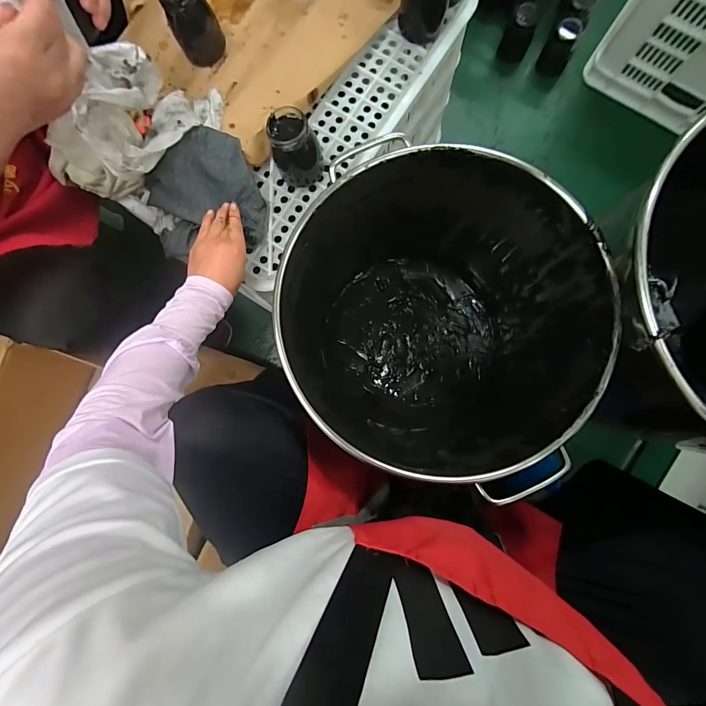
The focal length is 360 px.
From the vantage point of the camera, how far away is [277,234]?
539mm

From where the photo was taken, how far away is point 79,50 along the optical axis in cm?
32.7

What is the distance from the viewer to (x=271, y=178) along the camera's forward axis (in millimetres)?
542

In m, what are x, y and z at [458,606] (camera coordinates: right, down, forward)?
(0.068, 0.163, 0.231)

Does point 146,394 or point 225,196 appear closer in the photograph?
point 146,394

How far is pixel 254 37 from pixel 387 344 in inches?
22.70

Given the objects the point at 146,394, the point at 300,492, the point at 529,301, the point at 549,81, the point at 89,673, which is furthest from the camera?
the point at 549,81

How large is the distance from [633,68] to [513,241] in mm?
599

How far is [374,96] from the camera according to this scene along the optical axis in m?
0.549

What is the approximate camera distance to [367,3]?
548mm

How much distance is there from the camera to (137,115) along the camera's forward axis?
0.556m

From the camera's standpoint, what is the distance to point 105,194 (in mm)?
535

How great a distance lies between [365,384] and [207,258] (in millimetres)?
432

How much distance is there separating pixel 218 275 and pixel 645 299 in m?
0.498

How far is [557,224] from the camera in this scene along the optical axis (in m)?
0.477

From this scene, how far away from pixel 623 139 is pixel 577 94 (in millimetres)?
163

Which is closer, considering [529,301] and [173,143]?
[173,143]

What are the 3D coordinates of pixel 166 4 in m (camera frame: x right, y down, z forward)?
(-0.250, -0.466, 0.480)

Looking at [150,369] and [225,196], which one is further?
[225,196]

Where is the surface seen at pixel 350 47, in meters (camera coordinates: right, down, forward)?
(-0.003, -0.470, 0.551)

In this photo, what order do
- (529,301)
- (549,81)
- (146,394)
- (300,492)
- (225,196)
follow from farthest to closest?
(549,81), (529,301), (225,196), (300,492), (146,394)

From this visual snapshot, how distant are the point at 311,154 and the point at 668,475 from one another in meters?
0.972

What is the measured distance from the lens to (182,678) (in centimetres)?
15.0
